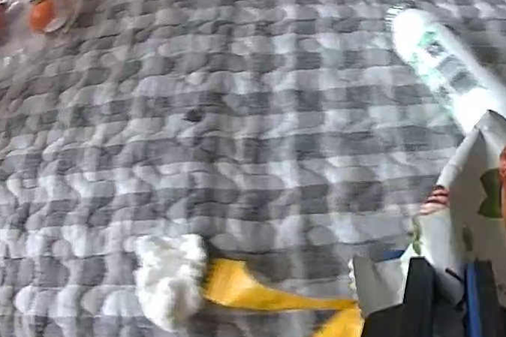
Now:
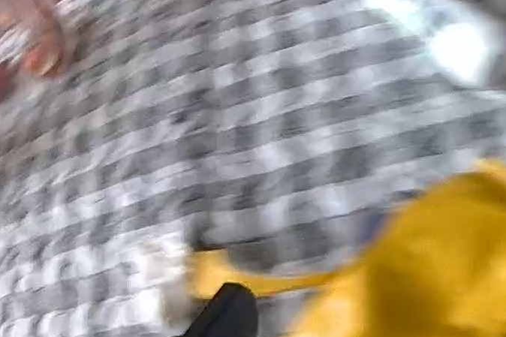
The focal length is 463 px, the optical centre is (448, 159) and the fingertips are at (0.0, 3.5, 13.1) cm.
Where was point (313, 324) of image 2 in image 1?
out of view
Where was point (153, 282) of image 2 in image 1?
[164, 279]
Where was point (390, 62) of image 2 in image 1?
[404, 106]
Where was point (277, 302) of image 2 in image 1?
[287, 316]
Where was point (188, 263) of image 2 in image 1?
[200, 266]
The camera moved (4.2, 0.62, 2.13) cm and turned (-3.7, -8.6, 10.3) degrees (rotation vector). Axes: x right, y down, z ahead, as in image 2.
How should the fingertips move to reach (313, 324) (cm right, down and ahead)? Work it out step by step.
Same point in image 1: out of view, so can't triangulate
Depth ~ 15.9 cm
Right of the camera ~ -5.0 cm
Down from the camera ~ 6.1 cm
From the fingertips = (right, down, depth) - fingertips = (-5.0, 6.1, 15.9) - (0.0, 3.5, 13.1) = (-5.0, 2.6, 2.8) cm
Between the fingers? no
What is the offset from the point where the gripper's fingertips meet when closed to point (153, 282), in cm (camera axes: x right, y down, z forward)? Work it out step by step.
Same point in image 1: (164, 279)
Lens distortion: too large to triangulate
Depth ~ 16.7 cm
Right of the camera ~ -12.9 cm
Down from the camera ~ 5.4 cm
From the fingertips = (right, down, depth) - fingertips = (-12.9, 5.4, 16.7) - (0.0, 3.5, 13.1) = (-12.9, 1.9, 3.6) cm
Between the fingers? no
